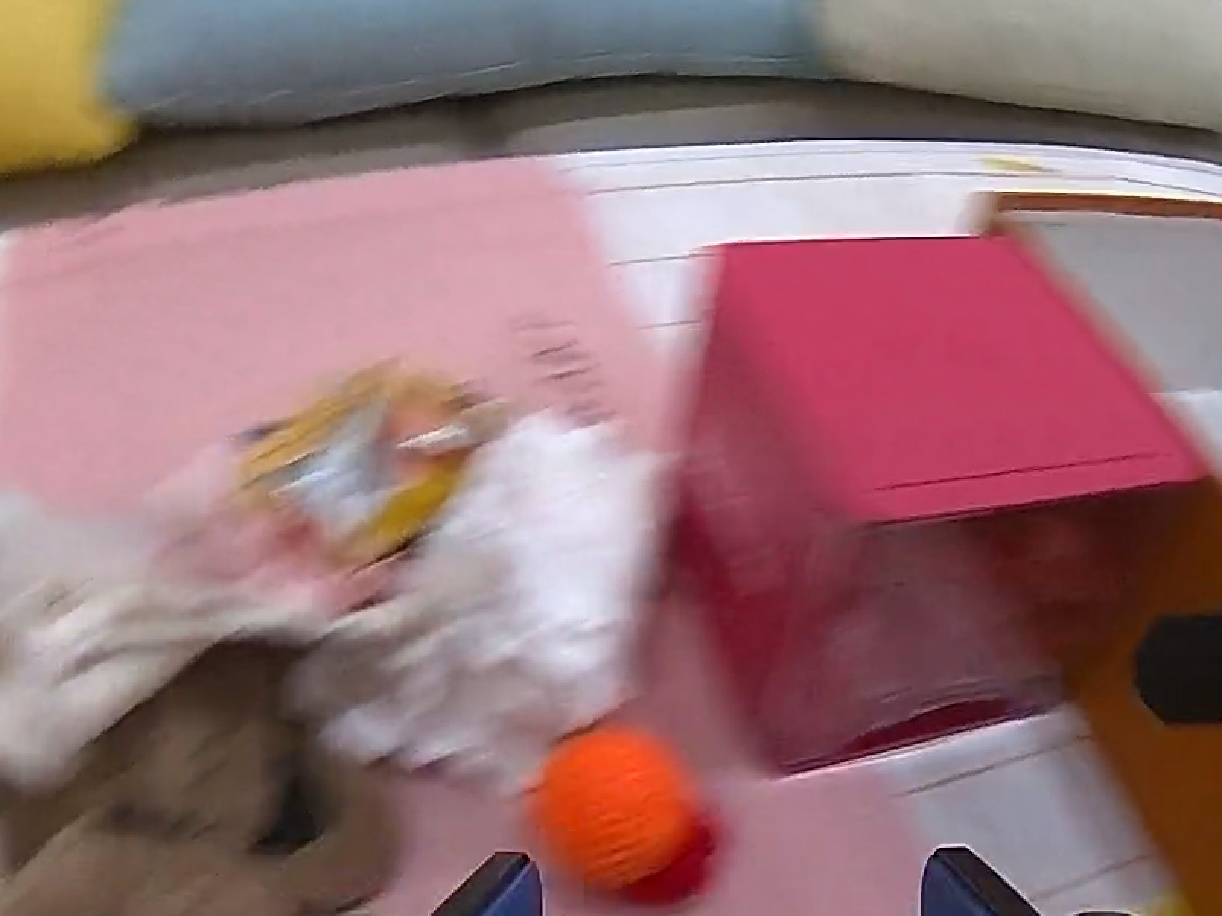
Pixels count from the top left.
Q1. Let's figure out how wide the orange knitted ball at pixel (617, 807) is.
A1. Around 43 mm.

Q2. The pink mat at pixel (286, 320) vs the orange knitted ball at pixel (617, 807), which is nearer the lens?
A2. The orange knitted ball.

